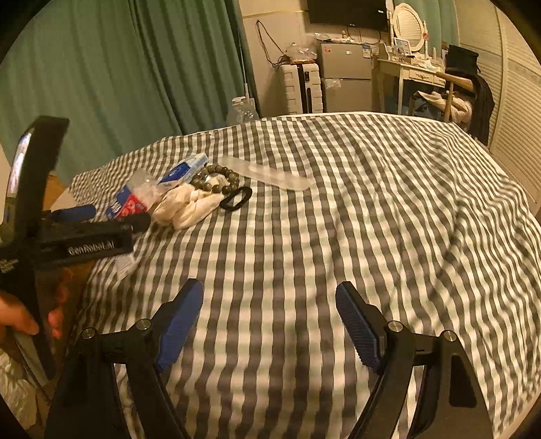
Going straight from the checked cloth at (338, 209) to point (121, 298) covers 26.9 cm.
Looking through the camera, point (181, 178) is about 26.5 cm away.
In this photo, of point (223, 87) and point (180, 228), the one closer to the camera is point (180, 228).
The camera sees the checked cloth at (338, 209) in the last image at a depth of 22.2 cm.
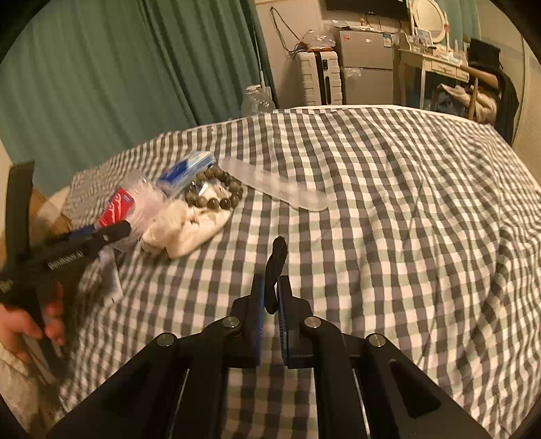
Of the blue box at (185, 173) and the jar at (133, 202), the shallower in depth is the jar.
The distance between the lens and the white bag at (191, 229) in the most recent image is 18.5 cm.
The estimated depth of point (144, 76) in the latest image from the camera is 118.5 cm.
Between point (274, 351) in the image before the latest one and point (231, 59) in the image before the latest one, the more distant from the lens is point (231, 59) in the image before the latest one.
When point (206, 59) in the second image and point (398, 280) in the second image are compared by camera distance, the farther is point (206, 59) in the second image.
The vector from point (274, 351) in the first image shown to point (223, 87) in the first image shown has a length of 203.2 cm.
